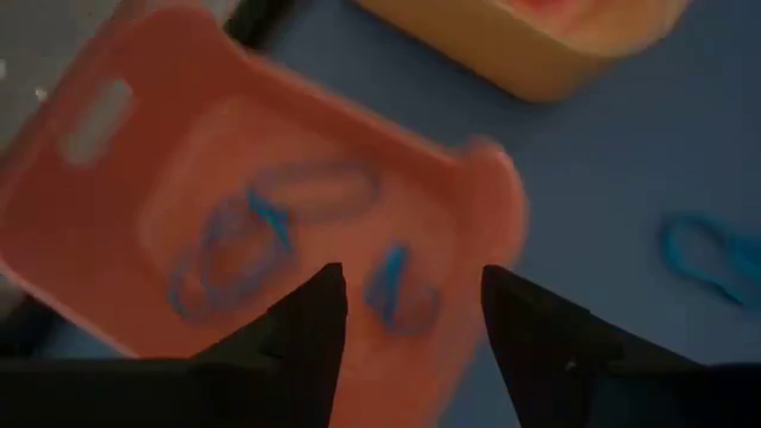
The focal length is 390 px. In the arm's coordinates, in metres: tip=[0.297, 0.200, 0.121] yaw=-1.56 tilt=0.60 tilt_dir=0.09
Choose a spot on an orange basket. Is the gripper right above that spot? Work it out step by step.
Orange basket: at (173, 117)
Spot straight below the gripper: (413, 299)
Gap right in the image ≈ -0.136 m
Gap up in the image ≈ 0.103 m
Image right, in the arm's axes = (cos(yaw), sin(yaw)) = (cos(-1.56), sin(-1.56)) = (0.011, -1.000)
Image up, in the arm's axes = (-sin(yaw), cos(yaw)) = (1.000, 0.011)
Move = gap right × image right + gap up × image up = -0.136 × (0.011, -1.000) + 0.103 × (1.000, 0.011) = (0.102, 0.137) m
Target = tip + move = (0.297, 0.200) + (0.102, 0.137) = (0.399, 0.337) m
Length of the move = √(0.102² + 0.137²) = 0.171 m
Lined up (within 0.02 m)? 0.171 ≥ 0.02, so no
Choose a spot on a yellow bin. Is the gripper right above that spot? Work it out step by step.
Yellow bin: at (538, 45)
Spot straight below the gripper: (413, 299)
Gap right in the image ≈ 0.059 m
Gap up in the image ≈ 0.111 m
Image right, in the arm's axes = (cos(yaw), sin(yaw)) = (cos(-1.56), sin(-1.56)) = (0.011, -1.000)
Image up, in the arm's axes = (-sin(yaw), cos(yaw)) = (1.000, 0.011)
Move = gap right × image right + gap up × image up = 0.059 × (0.011, -1.000) + 0.111 × (1.000, 0.011) = (0.112, -0.058) m
Target = tip + move = (0.297, 0.200) + (0.112, -0.058) = (0.409, 0.142) m
Length of the move = √(0.112² + (-0.058)²) = 0.126 m
Lined up (within 0.02 m)? 0.126 ≥ 0.02, so no
